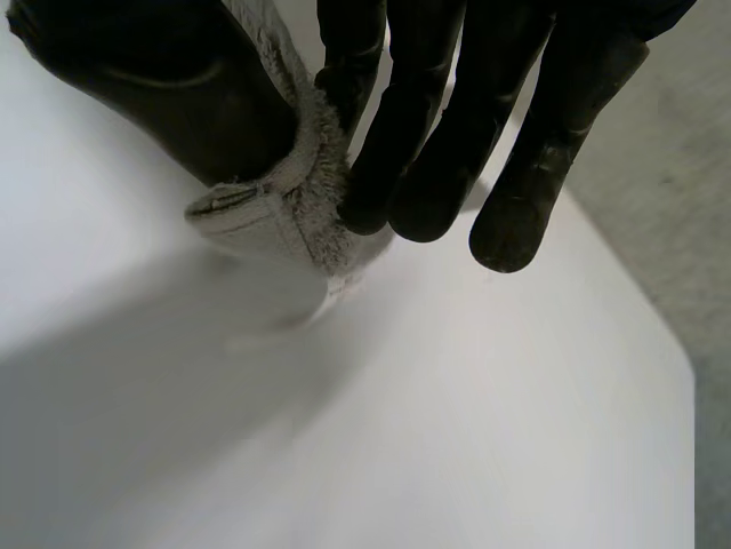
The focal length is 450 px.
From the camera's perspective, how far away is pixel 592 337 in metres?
0.446

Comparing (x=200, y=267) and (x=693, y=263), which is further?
(x=693, y=263)

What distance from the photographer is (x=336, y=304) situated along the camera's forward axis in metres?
0.251

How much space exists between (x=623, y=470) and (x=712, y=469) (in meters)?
0.450

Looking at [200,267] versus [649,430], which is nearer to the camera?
[200,267]

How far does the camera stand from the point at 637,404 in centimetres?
44.1

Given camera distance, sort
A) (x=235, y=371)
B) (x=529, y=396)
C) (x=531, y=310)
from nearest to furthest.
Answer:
1. (x=235, y=371)
2. (x=529, y=396)
3. (x=531, y=310)

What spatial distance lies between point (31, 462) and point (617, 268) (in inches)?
26.25

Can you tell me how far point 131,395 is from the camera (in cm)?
16.5

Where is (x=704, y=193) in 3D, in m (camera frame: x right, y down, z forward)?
(0.433, -0.097, 0.563)

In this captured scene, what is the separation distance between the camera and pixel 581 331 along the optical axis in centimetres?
43.7

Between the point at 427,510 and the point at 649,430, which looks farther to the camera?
the point at 649,430

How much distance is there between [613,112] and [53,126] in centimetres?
62.8

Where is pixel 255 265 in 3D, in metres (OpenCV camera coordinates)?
(-0.054, -0.002, 0.230)

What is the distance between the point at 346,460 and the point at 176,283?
0.365ft

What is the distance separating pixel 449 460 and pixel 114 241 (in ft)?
0.659

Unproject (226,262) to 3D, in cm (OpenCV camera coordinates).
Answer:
(-6.6, -0.4, 21.9)

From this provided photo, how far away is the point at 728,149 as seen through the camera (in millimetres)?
535

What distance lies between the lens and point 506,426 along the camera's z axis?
29.3cm

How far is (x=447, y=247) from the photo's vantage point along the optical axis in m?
0.354

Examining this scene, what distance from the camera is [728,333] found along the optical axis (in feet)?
1.960

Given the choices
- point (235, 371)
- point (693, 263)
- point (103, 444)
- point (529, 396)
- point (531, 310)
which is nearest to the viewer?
point (103, 444)

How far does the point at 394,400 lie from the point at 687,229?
549 millimetres
